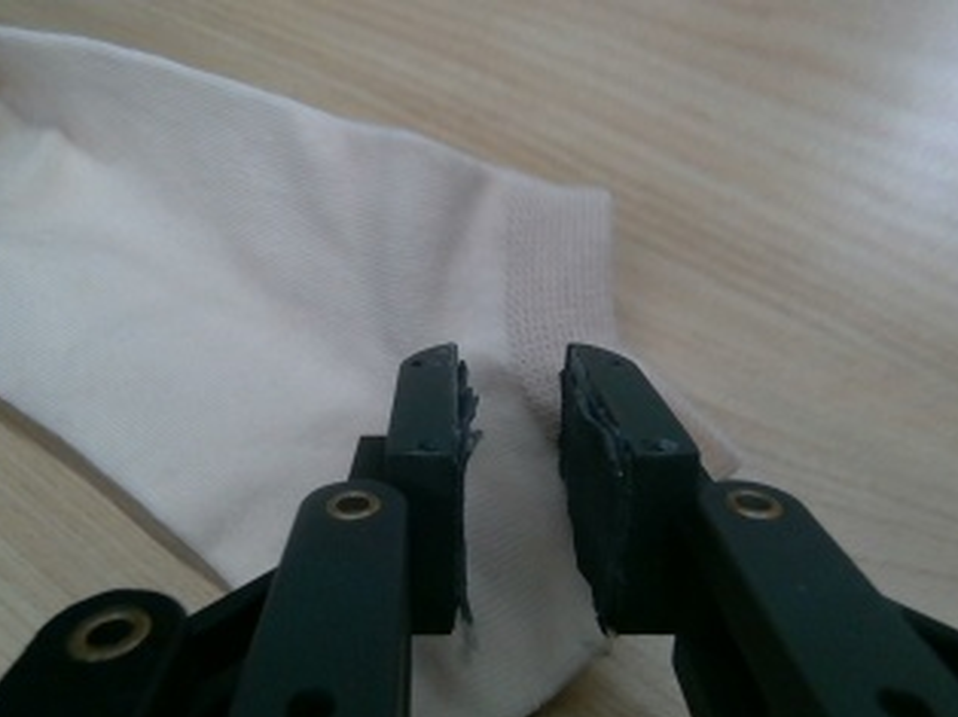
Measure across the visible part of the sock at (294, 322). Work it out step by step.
True span ≈ 8.1 cm
Edges: (146, 516), (432, 143)
Span in pixels = √((432 − 146)² + (516 − 143)²) = 470 px
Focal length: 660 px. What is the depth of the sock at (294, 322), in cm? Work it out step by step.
Depth = focal length × true span ÷ span in pixels = 660 × 8.1 ÷ 470 = 11.4 cm
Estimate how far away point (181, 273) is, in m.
0.125
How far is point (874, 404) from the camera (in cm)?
11.7
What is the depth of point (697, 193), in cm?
14.3
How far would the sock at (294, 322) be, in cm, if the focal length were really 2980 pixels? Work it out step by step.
Depth = focal length × true span ÷ span in pixels = 2980 × 8.1 ÷ 470 = 51.4 cm
